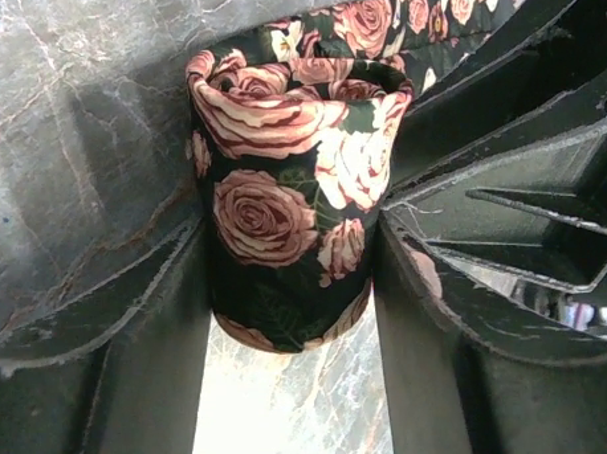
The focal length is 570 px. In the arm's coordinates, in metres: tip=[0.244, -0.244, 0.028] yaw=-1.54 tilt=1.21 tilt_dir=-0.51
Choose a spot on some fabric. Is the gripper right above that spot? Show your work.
Fabric: at (284, 290)
Going straight down, the gripper lands at: (230, 222)
Error right in the image ≈ -0.019 m (measured parallel to the ground, though from here the point appears right of the landing spot)
Error up in the image ≈ -0.012 m
Image right, in the arm's axes = (cos(yaw), sin(yaw)) = (cos(-1.54), sin(-1.54)) = (0.031, -1.000)
Image up, in the arm's axes = (-sin(yaw), cos(yaw)) = (1.000, 0.031)
Move = error right × image right + error up × image up = -0.019 × (0.031, -1.000) + (-0.012) × (1.000, 0.031) = (-0.013, 0.019) m
Goal = tip + move = (0.244, -0.244) + (-0.013, 0.019) = (0.231, -0.225) m
Length of the move = √((-0.013)² + 0.019²) = 0.023 m
Lined up (within 0.02 m)? 0.023 ≥ 0.02, so no
